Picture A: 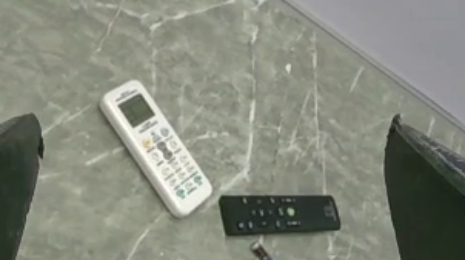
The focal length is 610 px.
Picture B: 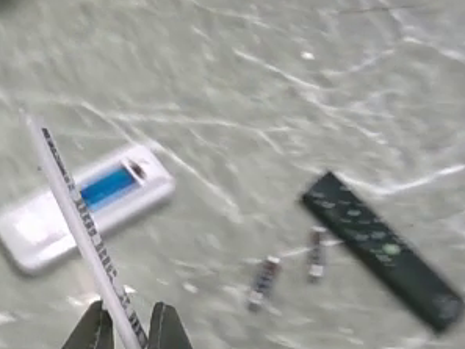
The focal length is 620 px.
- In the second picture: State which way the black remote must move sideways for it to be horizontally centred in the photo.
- Left
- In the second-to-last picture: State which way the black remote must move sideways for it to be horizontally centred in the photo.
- Left
